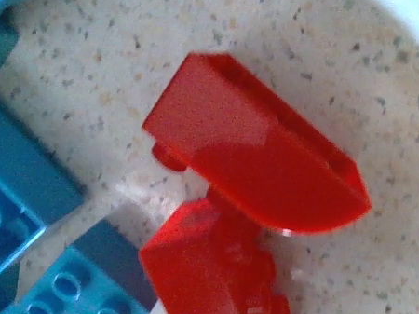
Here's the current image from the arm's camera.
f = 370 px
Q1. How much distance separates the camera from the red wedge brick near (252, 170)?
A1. 7.5 centimeters.

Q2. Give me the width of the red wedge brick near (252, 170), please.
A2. That'd be about 4.7 centimeters.

